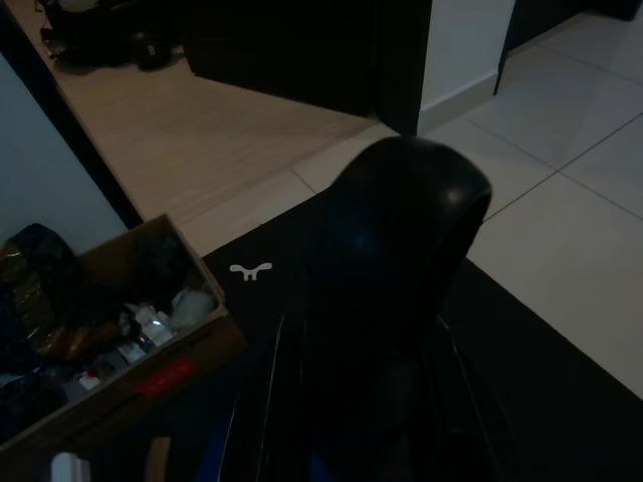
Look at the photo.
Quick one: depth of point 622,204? Estimated at 1004 millimeters.
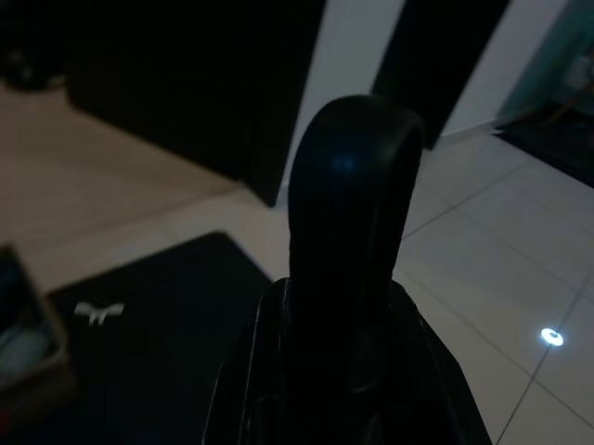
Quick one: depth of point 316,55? Estimated at 1092 millimeters.
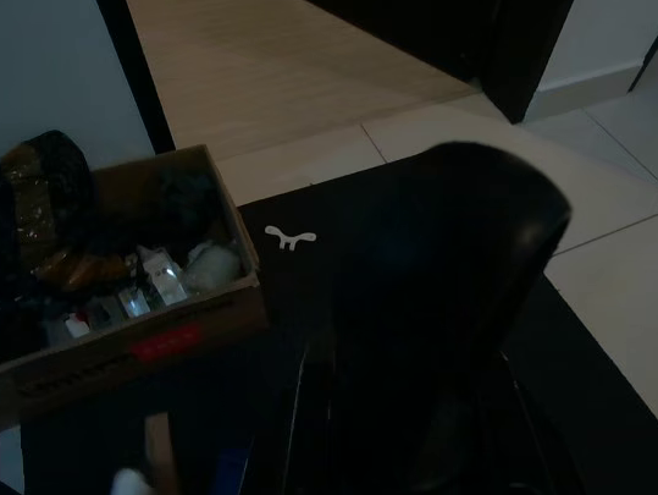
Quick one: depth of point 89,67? Estimated at 767 millimeters.
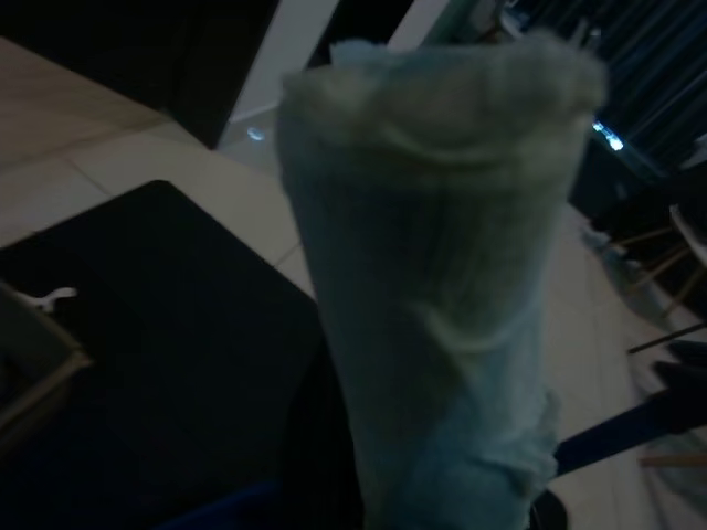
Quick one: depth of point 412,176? Estimated at 132 millimeters.
